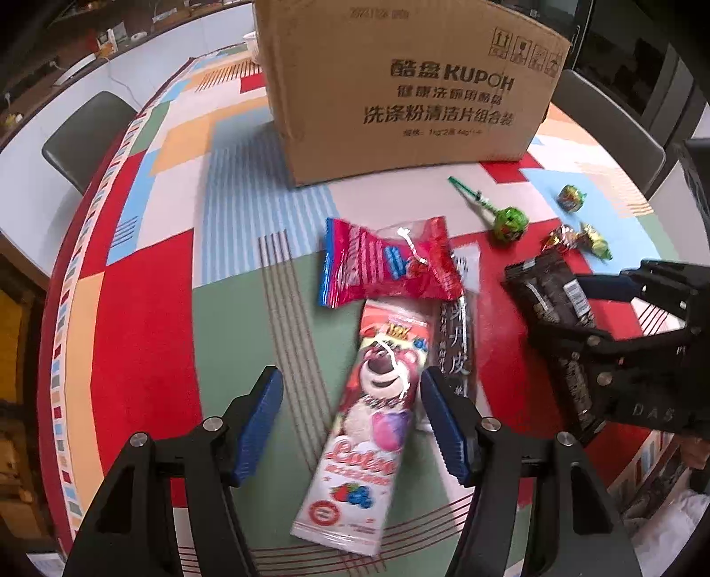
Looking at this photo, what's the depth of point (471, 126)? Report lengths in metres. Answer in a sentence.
Point (471, 126) is at a depth of 0.16m.
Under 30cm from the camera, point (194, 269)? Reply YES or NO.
YES
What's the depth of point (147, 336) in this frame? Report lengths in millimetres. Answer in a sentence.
Point (147, 336) is at a depth of 138mm.
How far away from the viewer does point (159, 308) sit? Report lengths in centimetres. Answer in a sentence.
From the viewpoint of this photo, point (159, 308) is 15cm away.
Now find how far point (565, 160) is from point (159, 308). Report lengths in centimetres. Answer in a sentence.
Between point (159, 308) and point (565, 160), the distance is 46cm.
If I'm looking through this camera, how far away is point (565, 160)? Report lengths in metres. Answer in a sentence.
The z-distance from the camera to point (565, 160) is 0.24m.
